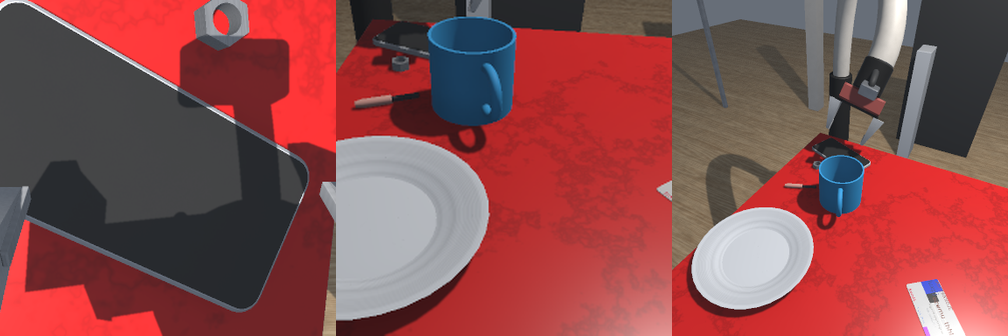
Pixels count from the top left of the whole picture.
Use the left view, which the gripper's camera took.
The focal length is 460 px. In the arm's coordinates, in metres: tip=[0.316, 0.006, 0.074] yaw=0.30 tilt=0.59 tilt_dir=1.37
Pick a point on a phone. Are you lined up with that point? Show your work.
Phone: at (115, 157)
Going straight down, the gripper lands at: (123, 172)
Offset right in the image ≈ -0.002 m
Offset up in the image ≈ 0.006 m
Image right, in the arm's axes = (cos(yaw), sin(yaw)) = (cos(0.30), sin(0.30)) = (0.955, 0.296)
Image up, in the arm's axes = (-sin(yaw), cos(yaw)) = (-0.296, 0.955)
Move = offset right × image right + offset up × image up = -0.002 × (0.955, 0.296) + 0.006 × (-0.296, 0.955) = (-0.004, 0.005) m
Target = tip + move = (0.316, 0.006) + (-0.004, 0.005) = (0.312, 0.011) m
Distance to move = √((-0.004)² + 0.005²) = 0.006 m
Lined up (within 0.02 m)? 0.006 < 0.02, so yes
